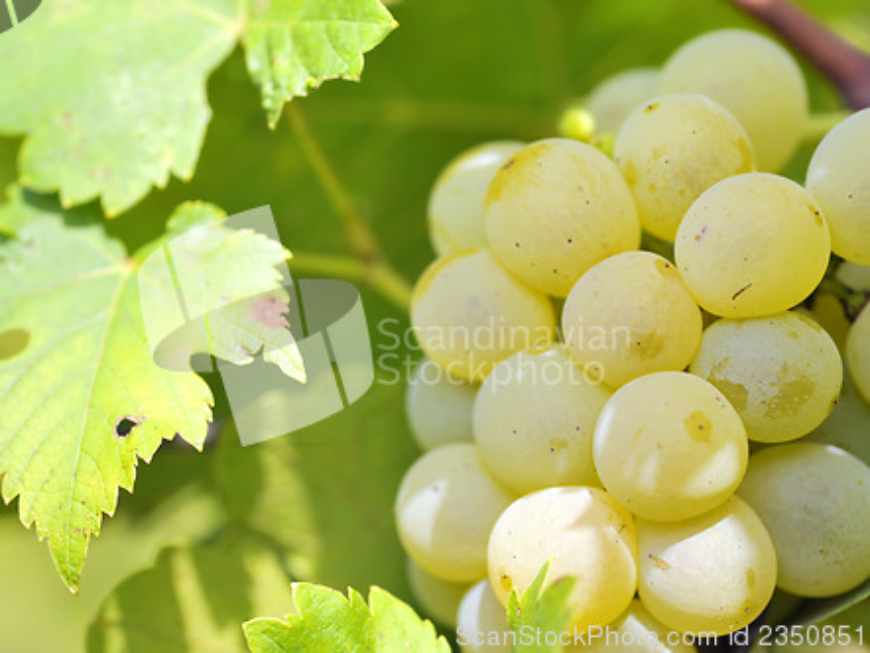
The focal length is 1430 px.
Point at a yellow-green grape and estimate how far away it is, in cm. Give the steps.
Pixel: (559, 213)
Endpoints: (497, 254), (619, 174)
Span in pixels = sqrt((619 - 497)^2 + (254 - 174)^2) = 146 px
True span: about 1.8 cm
Distance from the camera = focal length * true span / span in pixels = 1430 * 1.8 / 146 = 17.6 cm
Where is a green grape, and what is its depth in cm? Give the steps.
Pixel: (752, 246)
Endpoints: (682, 272), (823, 219)
Span in pixels = sqrt((823 - 682)^2 + (272 - 219)^2) = 151 px
True span: about 1.7 cm
Distance from the camera = focal length * true span / span in pixels = 1430 * 1.7 / 151 = 16.1 cm
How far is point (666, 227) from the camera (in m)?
0.175
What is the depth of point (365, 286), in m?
0.224
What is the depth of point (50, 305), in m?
0.197
